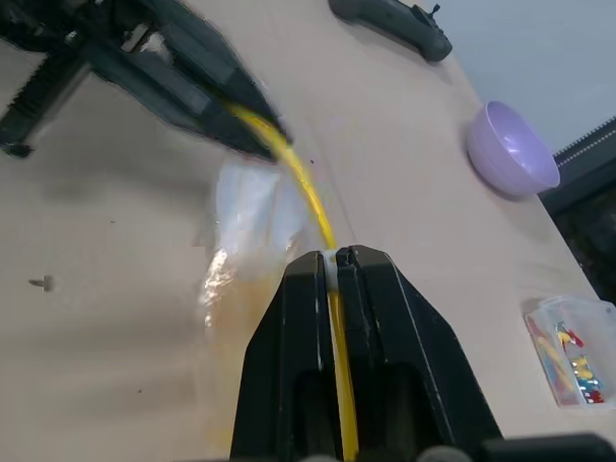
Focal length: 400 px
Question: How far away from the viewer does the surface at (600, 181) sit? [centimetres] Round it. Format: JSON
Answer: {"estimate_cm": 71}

Question: At what distance from the camera does the surface at (553, 173) appear? [centimetres] Round it. Format: JSON
Answer: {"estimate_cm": 52}

Question: how far is it the surface at (22, 390) to the surface at (17, 416)
[centimetres] Round it. Format: JSON
Answer: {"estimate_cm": 1}

Question: What's the distance between the surface at (553, 173) and the surface at (148, 282)? [centimetres] Round it. Format: JSON
Answer: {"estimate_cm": 52}

Question: What distance is the surface at (94, 3) from the camera at? [centimetres] Round it. Format: JSON
Answer: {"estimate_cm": 14}

